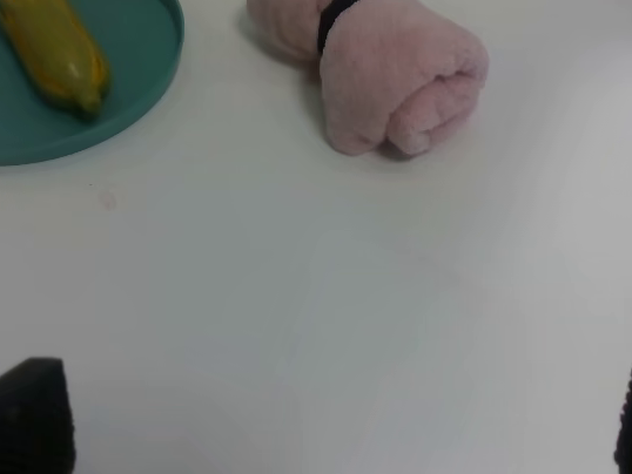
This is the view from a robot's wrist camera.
[INFO] the point at (294, 297) distance to camera: 425 millimetres.
[INFO] real distance the pink plush roll near (370, 48) to the point at (276, 464): 242 millimetres.
[INFO] distance camera to the pink plush roll near (370, 48): 428 millimetres.
[INFO] the point at (354, 311) distance to camera: 420 millimetres.
